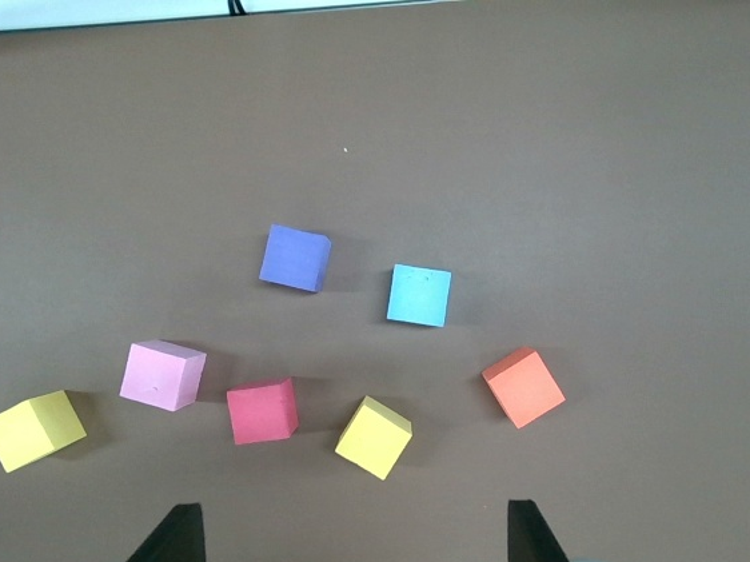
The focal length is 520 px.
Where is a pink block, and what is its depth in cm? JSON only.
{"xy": [163, 370], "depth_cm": 55.5}
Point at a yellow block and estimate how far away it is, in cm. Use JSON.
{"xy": [377, 434], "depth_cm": 55.4}
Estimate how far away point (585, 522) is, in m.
0.616
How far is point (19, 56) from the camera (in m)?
0.600
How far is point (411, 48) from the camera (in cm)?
59.3
